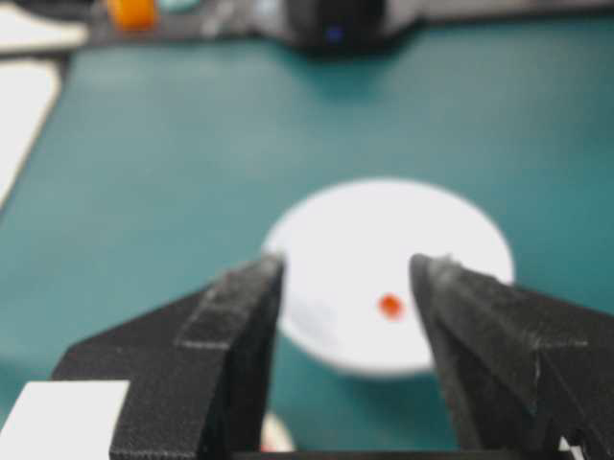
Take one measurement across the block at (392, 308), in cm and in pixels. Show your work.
Physical size ~ 1.6 cm
Opposite edges: (381, 297), (399, 314)
Size in pixels = sqrt((399 - 381)**2 + (314 - 297)**2) = 25 px
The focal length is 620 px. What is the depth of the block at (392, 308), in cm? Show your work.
Distance from the camera = focal length * physical size / size in pixels = 620 * 1.6 / 25 = 39.7 cm
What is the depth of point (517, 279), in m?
0.453
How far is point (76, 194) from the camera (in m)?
0.566
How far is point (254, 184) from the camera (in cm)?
55.4
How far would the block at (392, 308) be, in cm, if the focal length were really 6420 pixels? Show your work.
Distance from the camera = focal length * physical size / size in pixels = 6420 * 1.6 / 25 = 410.9 cm
